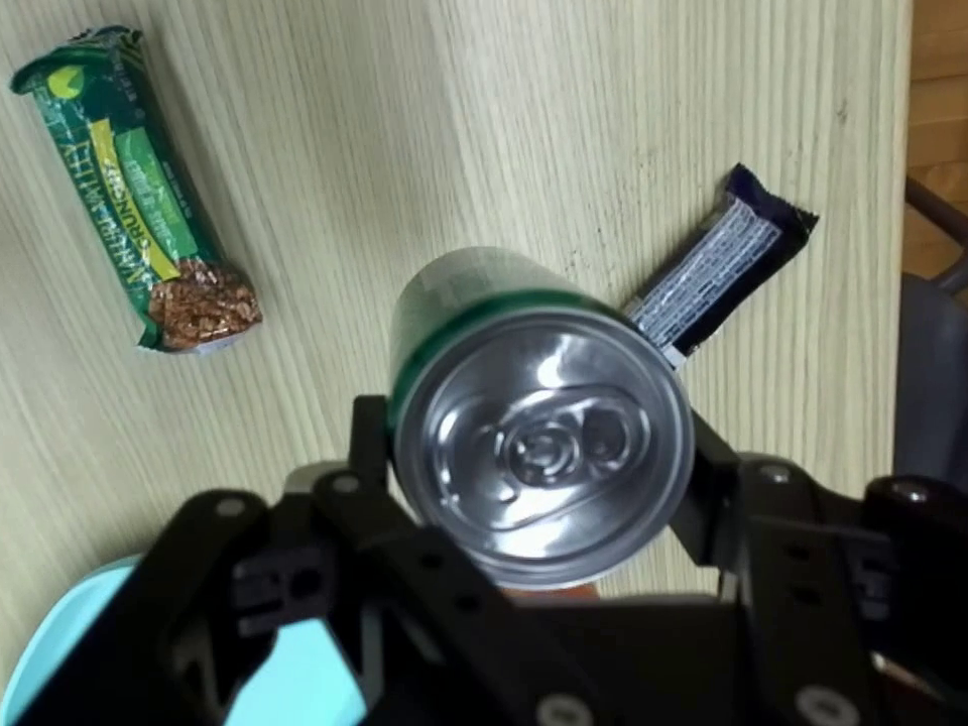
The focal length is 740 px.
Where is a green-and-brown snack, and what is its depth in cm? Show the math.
Position in the image: (193, 298)
Opposite edges: (66, 42), (215, 343)
Size in pixels = √((215 - 66)² + (343 - 42)²) = 336 px
Real size ≈ 12.5 cm
Depth = focal length · real size / size in pixels = 740 · 12.5 / 336 = 27.5 cm
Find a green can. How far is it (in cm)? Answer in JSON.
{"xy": [537, 404], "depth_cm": 12.8}
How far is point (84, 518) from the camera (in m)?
0.375
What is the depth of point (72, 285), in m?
0.327
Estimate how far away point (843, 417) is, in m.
0.366
